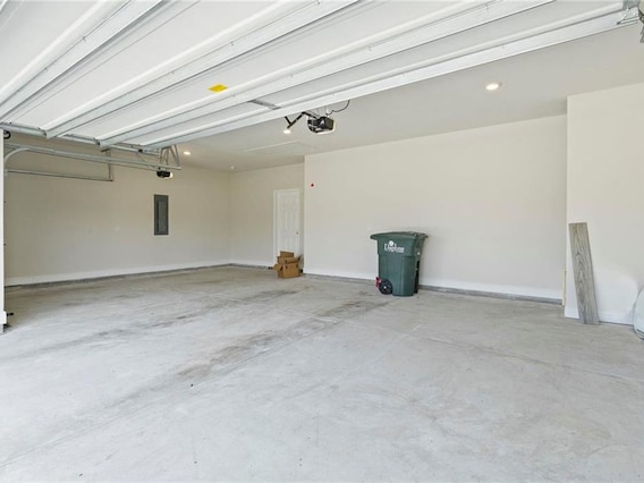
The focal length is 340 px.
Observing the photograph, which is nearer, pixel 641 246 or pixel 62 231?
pixel 641 246

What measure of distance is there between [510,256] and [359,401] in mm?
4425

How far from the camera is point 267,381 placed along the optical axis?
8.77ft

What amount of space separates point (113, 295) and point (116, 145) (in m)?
2.62

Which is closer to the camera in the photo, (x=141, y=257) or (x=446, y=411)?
(x=446, y=411)

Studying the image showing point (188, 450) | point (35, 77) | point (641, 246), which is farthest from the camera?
point (641, 246)

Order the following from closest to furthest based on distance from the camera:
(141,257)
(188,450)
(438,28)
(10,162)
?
(188,450) < (438,28) < (10,162) < (141,257)

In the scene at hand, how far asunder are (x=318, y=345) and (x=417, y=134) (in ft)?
14.5

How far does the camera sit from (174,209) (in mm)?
9121

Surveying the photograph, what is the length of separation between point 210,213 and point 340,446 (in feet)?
29.6

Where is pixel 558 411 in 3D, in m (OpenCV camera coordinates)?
(1.54, 1.11, 2.25)

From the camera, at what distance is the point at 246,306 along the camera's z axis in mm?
5199

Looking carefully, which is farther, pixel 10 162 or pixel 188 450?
pixel 10 162

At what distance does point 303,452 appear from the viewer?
1.82 metres

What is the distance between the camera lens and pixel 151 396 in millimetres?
2439

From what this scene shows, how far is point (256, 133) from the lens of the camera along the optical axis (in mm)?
5973

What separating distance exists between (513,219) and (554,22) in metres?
3.92

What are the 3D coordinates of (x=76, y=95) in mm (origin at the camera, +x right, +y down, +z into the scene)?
(-2275, -1349, 3164)

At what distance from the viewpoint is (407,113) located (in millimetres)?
5044

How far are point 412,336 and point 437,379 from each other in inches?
43.0

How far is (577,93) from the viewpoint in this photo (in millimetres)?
4324

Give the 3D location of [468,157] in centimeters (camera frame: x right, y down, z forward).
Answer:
(255, -147, 598)

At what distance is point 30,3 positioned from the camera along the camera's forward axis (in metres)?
1.85
